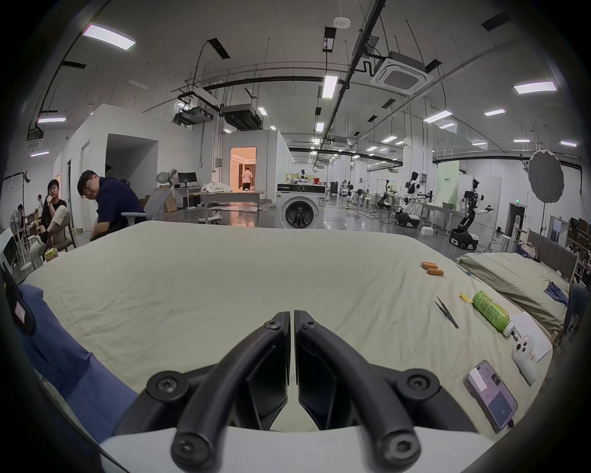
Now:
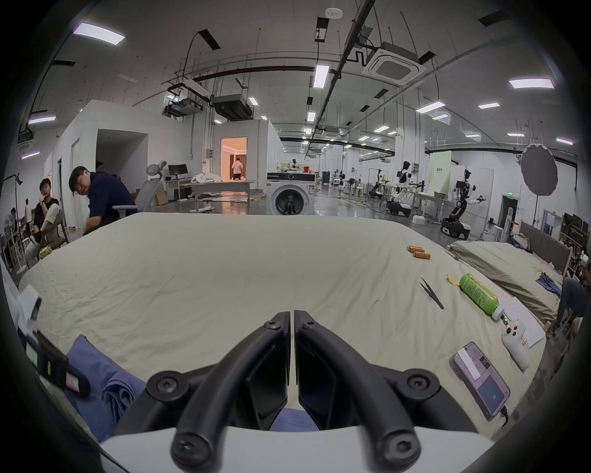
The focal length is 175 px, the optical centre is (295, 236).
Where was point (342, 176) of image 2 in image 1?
[350, 187]
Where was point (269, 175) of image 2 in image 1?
[279, 187]
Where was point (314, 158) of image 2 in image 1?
[322, 168]
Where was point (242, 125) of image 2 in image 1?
[251, 135]
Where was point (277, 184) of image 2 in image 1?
[287, 196]
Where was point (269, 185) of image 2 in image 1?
[279, 197]
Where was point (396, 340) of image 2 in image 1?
[414, 362]
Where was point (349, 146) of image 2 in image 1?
[357, 156]
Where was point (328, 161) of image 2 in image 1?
[336, 171]
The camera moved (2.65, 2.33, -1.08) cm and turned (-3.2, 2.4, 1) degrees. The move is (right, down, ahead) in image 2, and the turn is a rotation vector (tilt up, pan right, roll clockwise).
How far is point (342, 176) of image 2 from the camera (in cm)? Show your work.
Same point in image 1: (350, 187)
Lens distortion: small
Corrected for the turn = (350, 187) rotated by (3.2, -2.4, -1) degrees = (342, 176)
Parallax in x = 342 - 342 = 0 px, too small to triangulate
Depth by eye ≈ 721.1 cm
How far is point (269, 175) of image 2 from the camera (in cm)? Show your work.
Same point in image 1: (279, 187)
Lens distortion: small
Corrected for the turn = (279, 187) rotated by (3.2, -2.4, -1) degrees = (270, 176)
Parallax in x = 270 - 269 = 1 px, too small to triangulate
Depth by eye ≈ 200.3 cm
